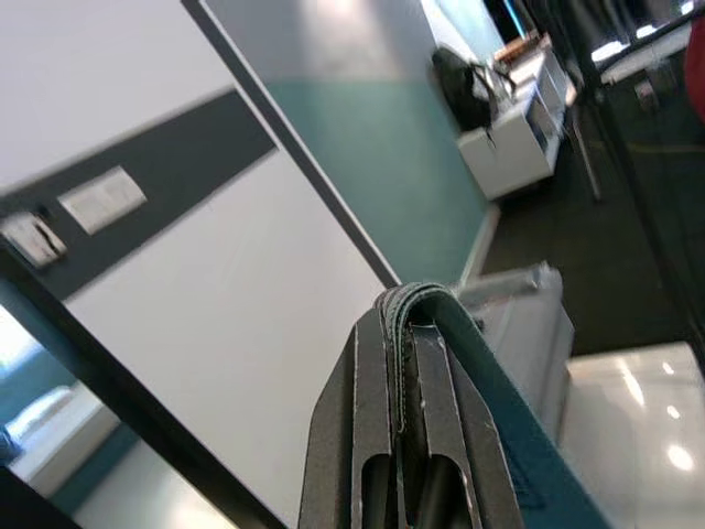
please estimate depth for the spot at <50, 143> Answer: It's 81.8 cm away.
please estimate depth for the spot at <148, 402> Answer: It's 83.0 cm away.
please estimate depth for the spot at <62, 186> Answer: It's 81.3 cm away.
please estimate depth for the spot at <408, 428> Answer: It's 7.4 cm away.
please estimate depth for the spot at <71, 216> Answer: It's 80.9 cm away.
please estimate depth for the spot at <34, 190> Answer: It's 77.8 cm away.
